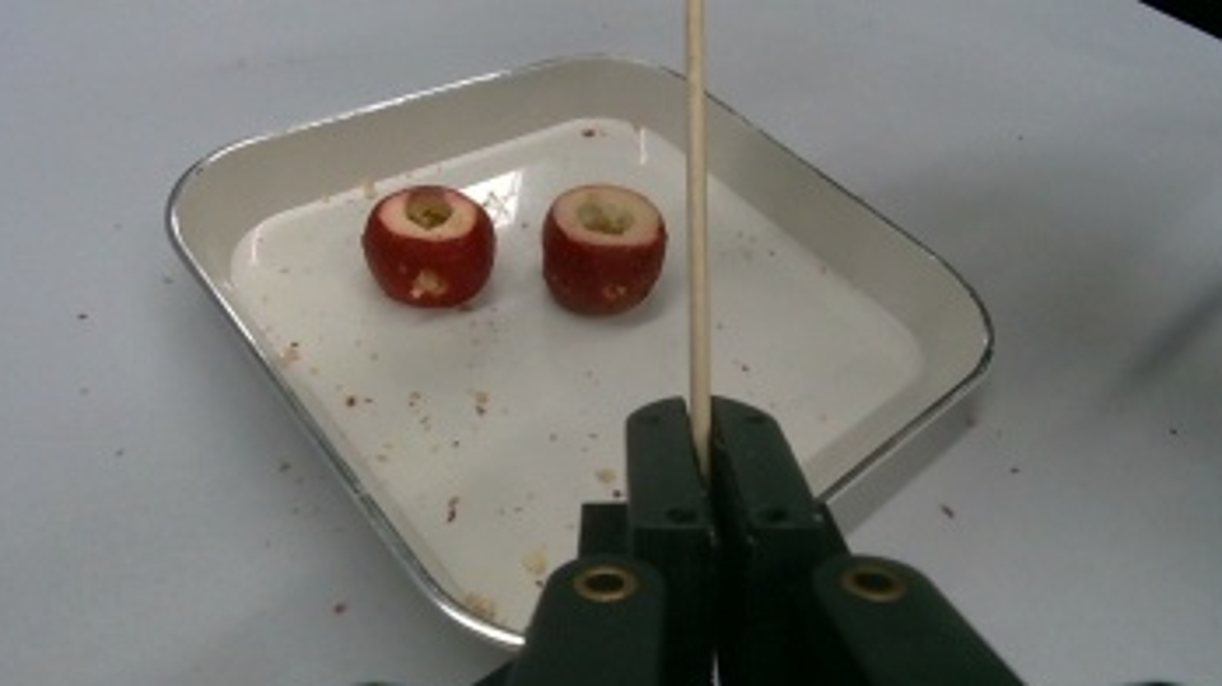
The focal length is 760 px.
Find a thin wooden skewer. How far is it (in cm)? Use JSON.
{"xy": [702, 421], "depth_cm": 9.3}
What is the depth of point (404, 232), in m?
0.164
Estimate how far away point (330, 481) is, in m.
0.148
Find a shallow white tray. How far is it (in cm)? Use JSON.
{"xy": [463, 407], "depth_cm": 16.0}
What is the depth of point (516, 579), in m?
0.138
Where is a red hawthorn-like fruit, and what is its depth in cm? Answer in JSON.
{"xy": [428, 239], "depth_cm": 16.4}
